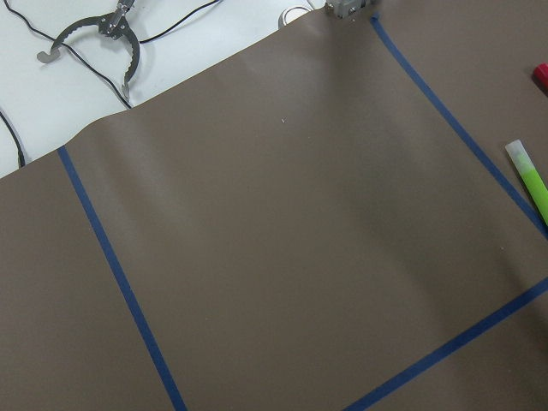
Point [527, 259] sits 39.9 centimeters from the camera.
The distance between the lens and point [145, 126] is 46.6 centimeters.
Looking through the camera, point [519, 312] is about 38.5 centimeters away.
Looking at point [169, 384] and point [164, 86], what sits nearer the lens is point [169, 384].
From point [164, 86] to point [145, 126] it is 16.4 centimeters.
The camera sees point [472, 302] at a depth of 39.0 centimeters.
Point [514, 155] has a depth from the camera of 42.1 centimeters.
